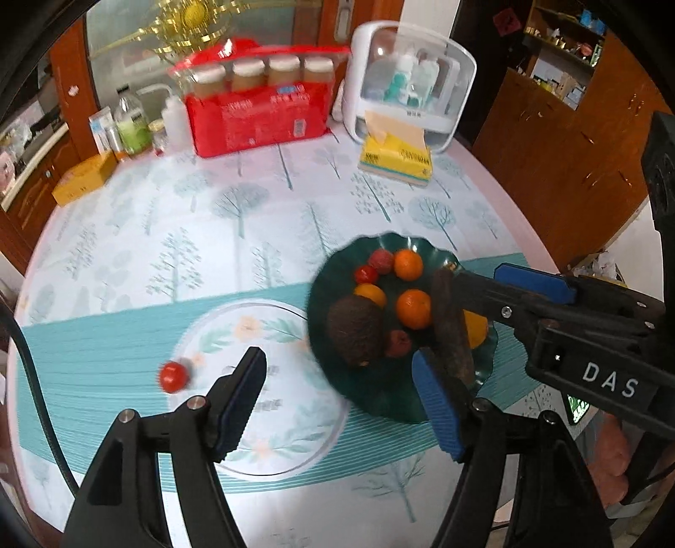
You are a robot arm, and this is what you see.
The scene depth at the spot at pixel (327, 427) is 23.3 cm.
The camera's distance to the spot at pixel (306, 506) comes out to 18.5 cm.
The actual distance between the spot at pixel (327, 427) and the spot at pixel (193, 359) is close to 16.0 cm.
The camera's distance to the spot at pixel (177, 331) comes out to 26.0 cm.
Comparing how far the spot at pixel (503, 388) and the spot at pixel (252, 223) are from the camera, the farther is the spot at pixel (252, 223).
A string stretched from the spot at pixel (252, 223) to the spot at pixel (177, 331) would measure 18.3 cm.
